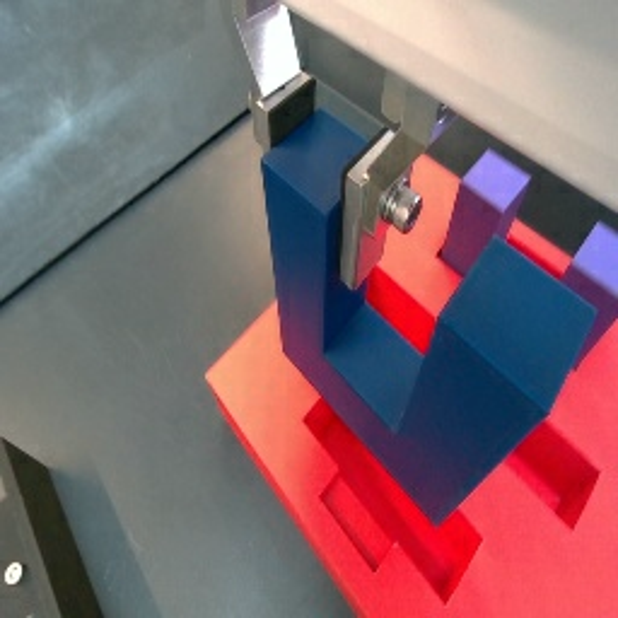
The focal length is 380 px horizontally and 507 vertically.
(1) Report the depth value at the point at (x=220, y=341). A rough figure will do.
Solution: 32 centimetres
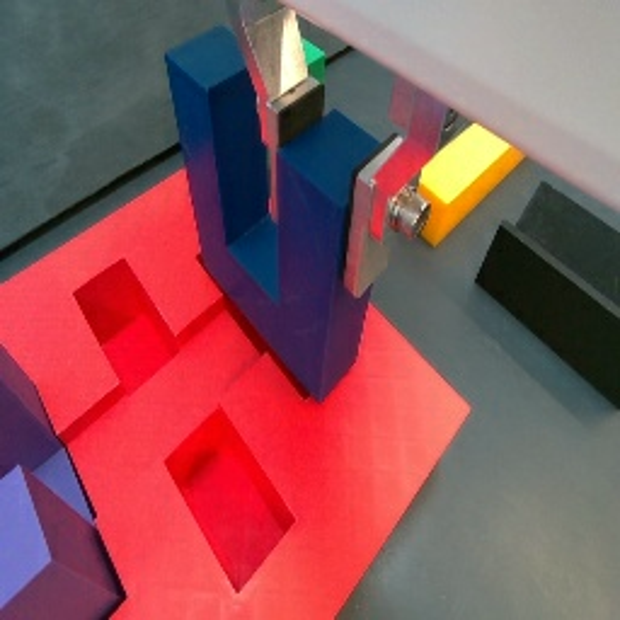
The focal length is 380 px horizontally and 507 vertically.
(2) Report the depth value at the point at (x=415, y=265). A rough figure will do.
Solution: 32 centimetres
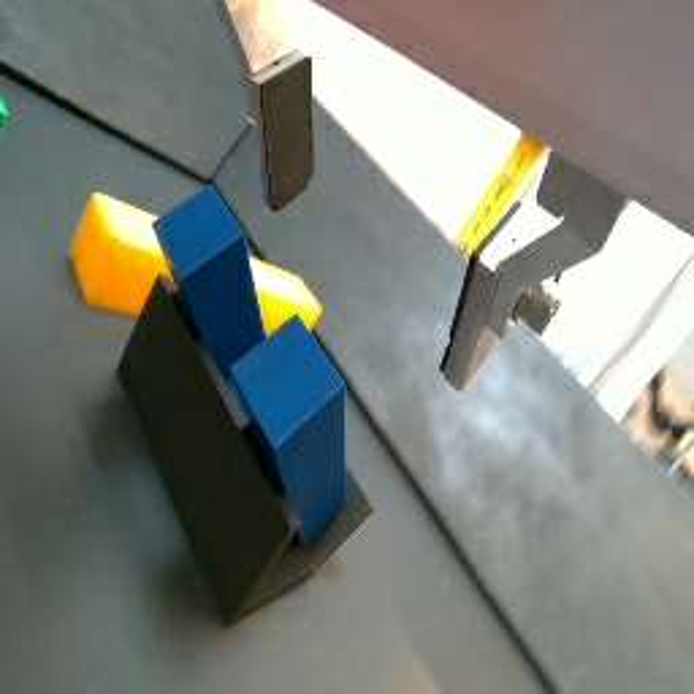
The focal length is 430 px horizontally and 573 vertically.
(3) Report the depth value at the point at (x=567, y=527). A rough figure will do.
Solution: 36 centimetres
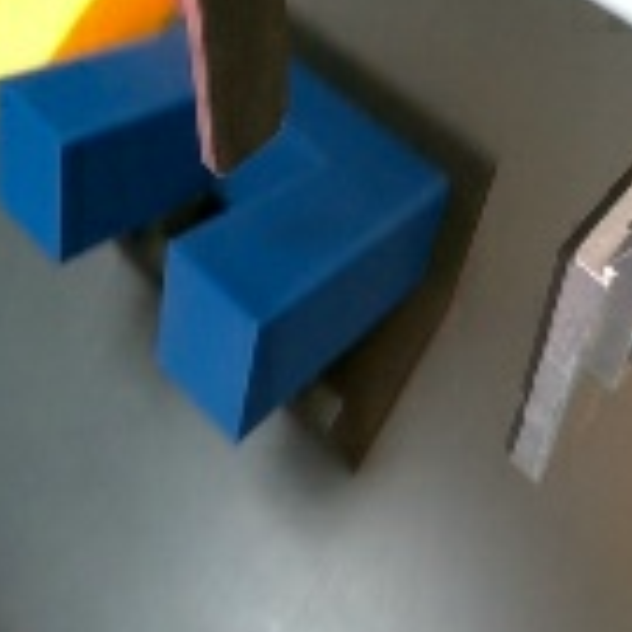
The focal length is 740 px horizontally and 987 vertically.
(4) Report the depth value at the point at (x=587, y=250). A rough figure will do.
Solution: 11 centimetres
